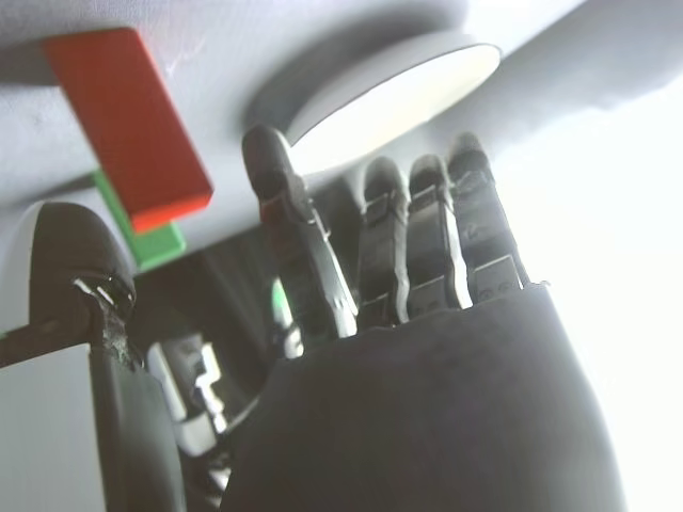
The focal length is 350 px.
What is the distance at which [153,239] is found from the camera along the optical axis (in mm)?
202

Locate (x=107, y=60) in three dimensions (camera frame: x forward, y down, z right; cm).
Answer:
(10.6, -6.6, -8.0)

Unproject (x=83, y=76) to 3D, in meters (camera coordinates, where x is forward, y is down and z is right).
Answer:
(0.103, -0.059, -0.085)

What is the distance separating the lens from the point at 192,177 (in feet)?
0.375

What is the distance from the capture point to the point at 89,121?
0.338ft

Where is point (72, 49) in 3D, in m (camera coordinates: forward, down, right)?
(0.102, -0.067, -0.088)

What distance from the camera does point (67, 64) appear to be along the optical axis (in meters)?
0.101

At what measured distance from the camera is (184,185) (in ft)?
0.370

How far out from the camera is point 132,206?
10.6cm

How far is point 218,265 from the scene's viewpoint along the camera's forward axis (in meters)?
0.753

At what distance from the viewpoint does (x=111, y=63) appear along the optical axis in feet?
0.350

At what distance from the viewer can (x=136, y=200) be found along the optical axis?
10.7 centimetres
